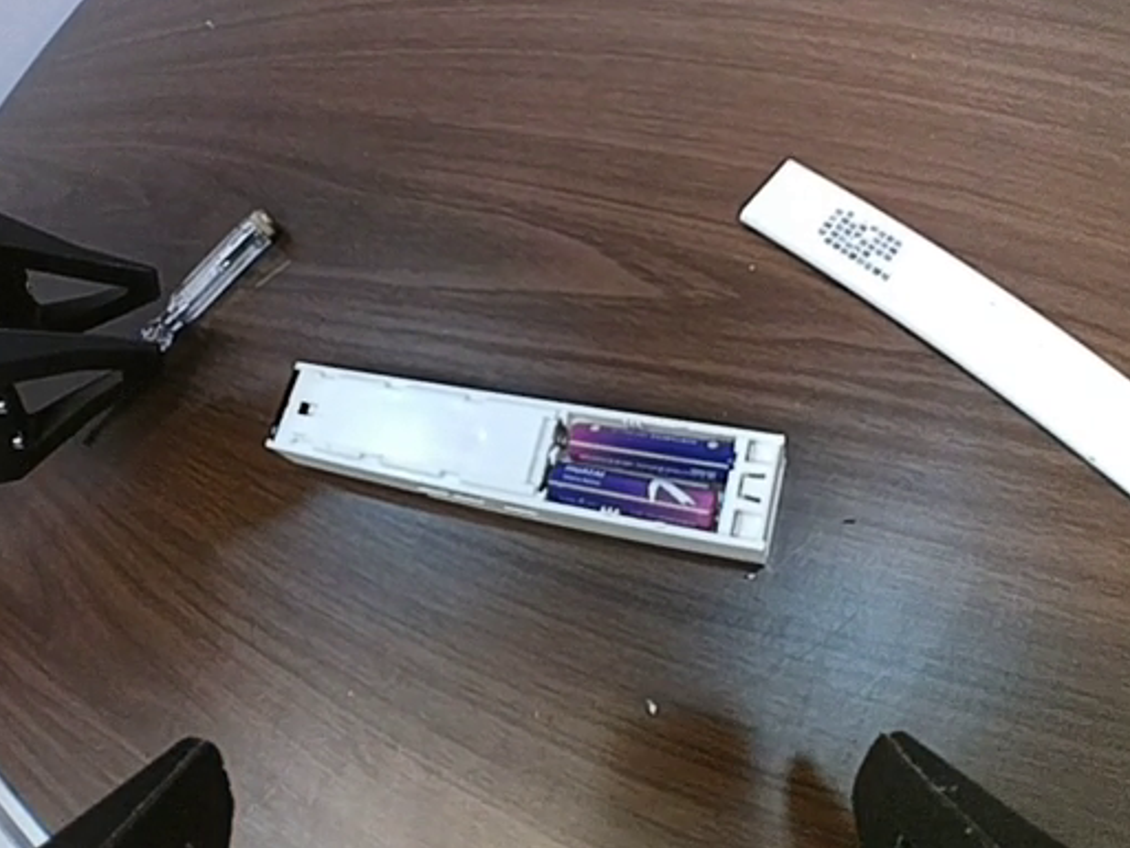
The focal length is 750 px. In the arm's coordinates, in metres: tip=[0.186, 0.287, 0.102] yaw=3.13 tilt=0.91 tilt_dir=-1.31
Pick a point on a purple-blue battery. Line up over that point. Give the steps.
Purple-blue battery: pixel (573, 485)
Where the gripper would land: (670, 760)
Offset right in the image ≈ -0.016 m
Offset up in the image ≈ 0.070 m
Image right, in the arm's axes = (cos(yaw), sin(yaw)) = (cos(3.13), sin(3.13)) = (-1.000, 0.012)
Image up, in the arm's axes = (-sin(yaw), cos(yaw)) = (-0.012, -1.000)
Move = offset right × image right + offset up × image up = -0.016 × (-1.000, 0.012) + 0.070 × (-0.012, -1.000) = (0.015, -0.070) m
Target = tip + move = (0.186, 0.287) + (0.015, -0.070) = (0.201, 0.217) m
Distance to move = √(0.015² + (-0.070)²) = 0.072 m
Lined up to begin with (within 0.02 m)? 0.072 ≥ 0.02, so no
